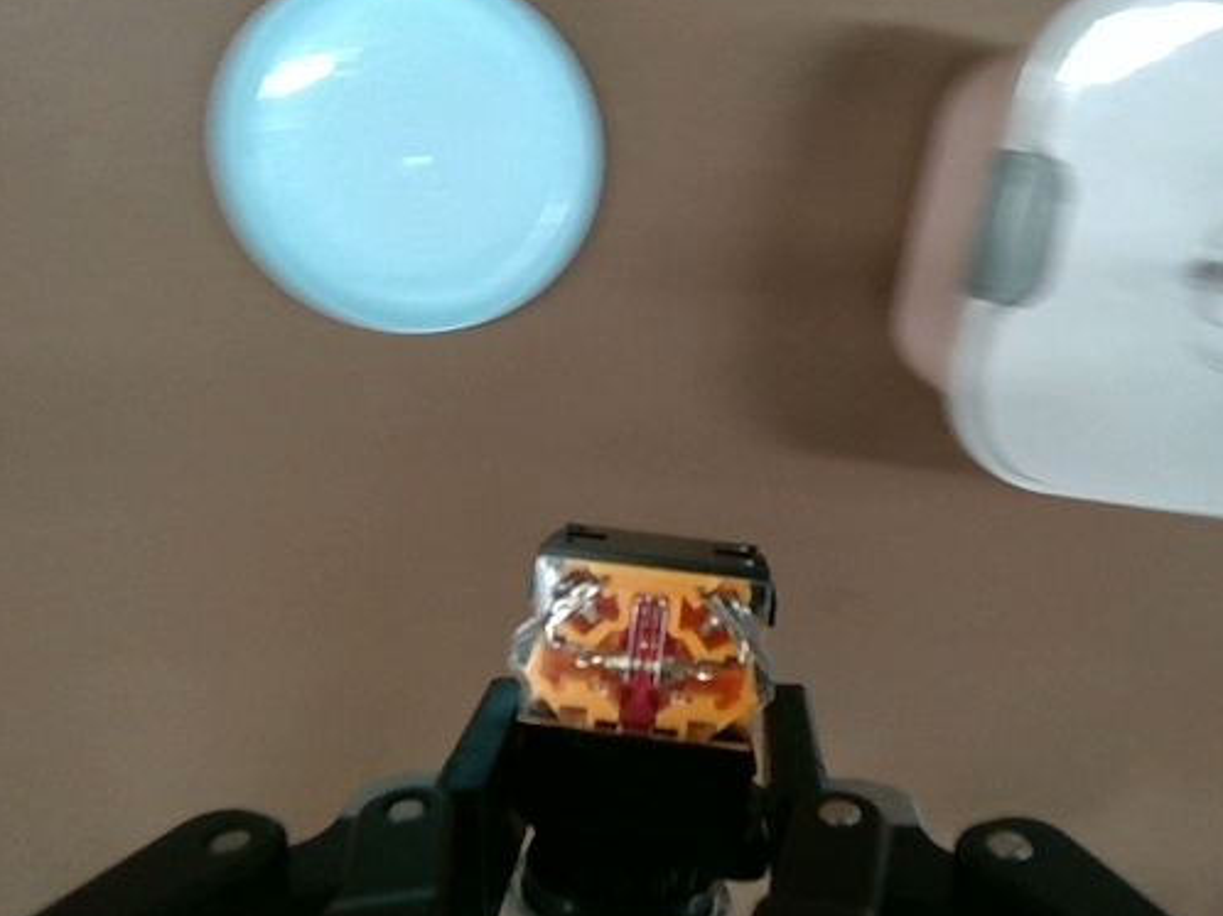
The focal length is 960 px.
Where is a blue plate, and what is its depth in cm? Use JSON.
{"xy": [406, 143], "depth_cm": 49.6}
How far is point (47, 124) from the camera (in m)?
0.46
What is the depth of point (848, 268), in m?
0.57
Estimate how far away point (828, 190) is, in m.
0.55
